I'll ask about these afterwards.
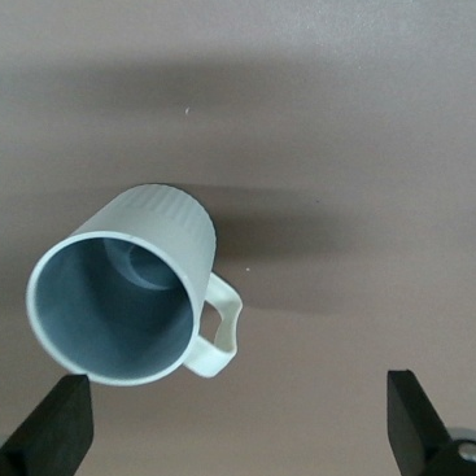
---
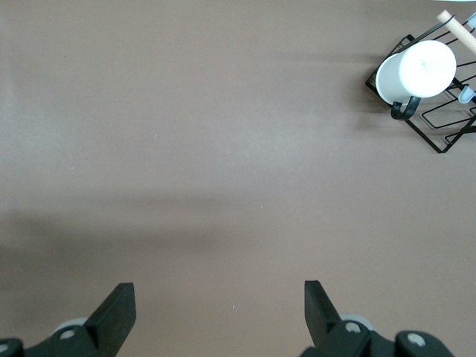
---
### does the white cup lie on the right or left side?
right

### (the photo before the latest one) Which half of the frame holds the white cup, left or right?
left

